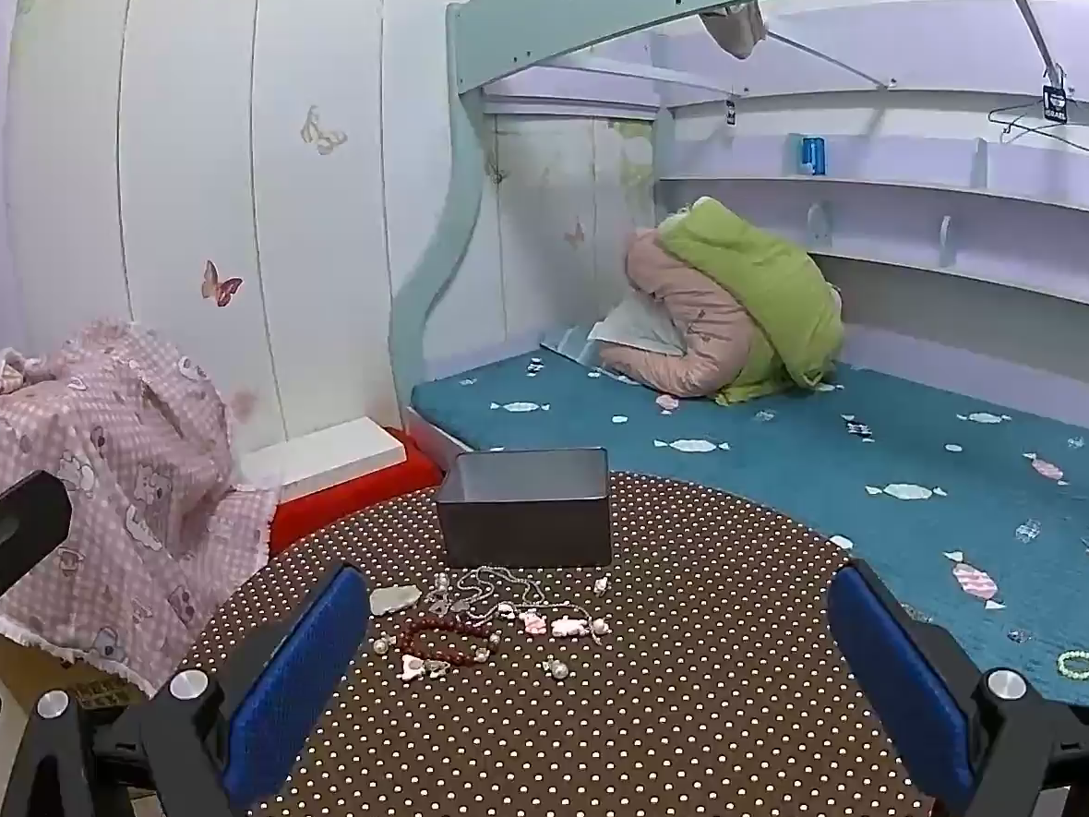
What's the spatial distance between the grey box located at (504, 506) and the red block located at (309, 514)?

They're about 1.059 meters apart.

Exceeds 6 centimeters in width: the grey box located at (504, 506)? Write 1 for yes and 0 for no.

1

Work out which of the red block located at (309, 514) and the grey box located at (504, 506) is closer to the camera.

The grey box is the nearer one.

